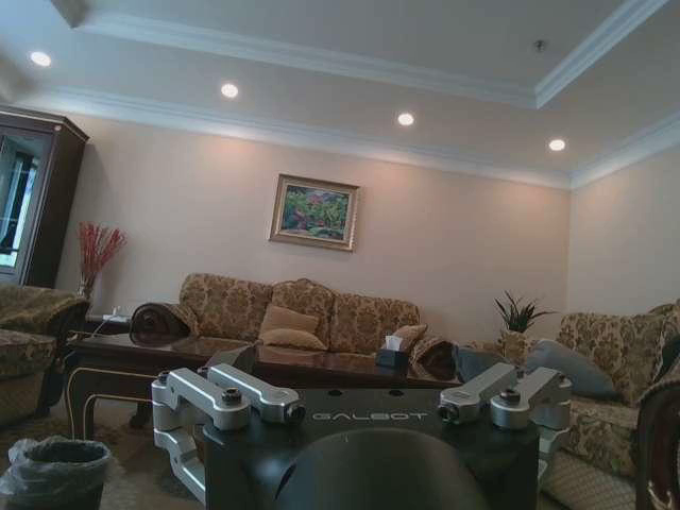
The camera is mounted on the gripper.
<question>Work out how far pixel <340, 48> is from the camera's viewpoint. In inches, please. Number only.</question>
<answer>122.0</answer>
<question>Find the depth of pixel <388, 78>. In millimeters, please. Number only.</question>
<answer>3214</answer>
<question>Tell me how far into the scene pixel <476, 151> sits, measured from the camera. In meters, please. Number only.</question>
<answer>4.260</answer>
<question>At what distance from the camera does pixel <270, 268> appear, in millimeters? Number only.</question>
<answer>3978</answer>
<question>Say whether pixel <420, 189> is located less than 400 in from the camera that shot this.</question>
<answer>yes</answer>
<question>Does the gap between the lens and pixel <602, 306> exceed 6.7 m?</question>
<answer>no</answer>
